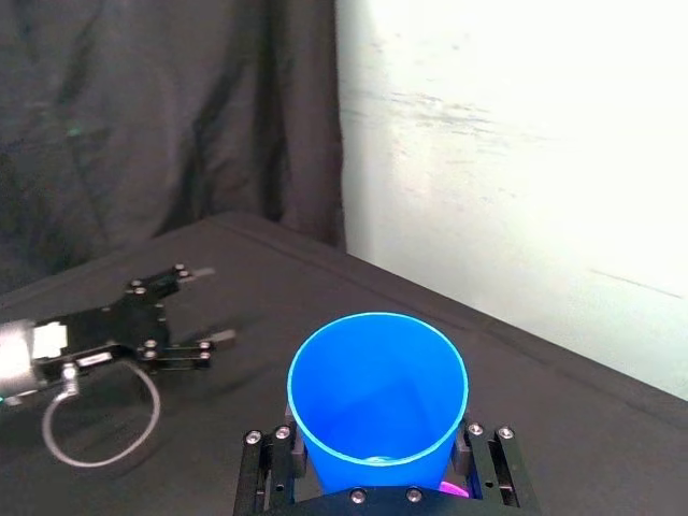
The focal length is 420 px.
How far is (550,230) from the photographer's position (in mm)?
696

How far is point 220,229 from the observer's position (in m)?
0.799

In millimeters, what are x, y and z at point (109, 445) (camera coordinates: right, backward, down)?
(-228, -400, 173)

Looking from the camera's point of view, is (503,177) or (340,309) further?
(503,177)

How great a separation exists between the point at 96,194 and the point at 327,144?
0.421 metres

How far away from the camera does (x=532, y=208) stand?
705 millimetres

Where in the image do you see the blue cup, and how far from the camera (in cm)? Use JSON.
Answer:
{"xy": [376, 392], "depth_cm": 18.3}

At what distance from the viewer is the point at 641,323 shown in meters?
0.646

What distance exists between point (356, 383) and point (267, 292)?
0.441 meters

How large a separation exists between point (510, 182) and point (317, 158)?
36.2 centimetres

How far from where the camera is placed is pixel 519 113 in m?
0.657

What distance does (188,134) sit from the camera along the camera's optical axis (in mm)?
747

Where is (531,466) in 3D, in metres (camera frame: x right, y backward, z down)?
(0.153, -0.351, 0.168)

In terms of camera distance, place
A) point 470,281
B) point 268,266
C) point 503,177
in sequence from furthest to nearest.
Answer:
point 470,281 > point 503,177 > point 268,266

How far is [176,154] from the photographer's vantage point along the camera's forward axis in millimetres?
755

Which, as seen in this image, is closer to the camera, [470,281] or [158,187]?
[158,187]

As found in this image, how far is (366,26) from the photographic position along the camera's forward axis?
2.607 feet

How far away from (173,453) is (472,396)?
0.949 ft
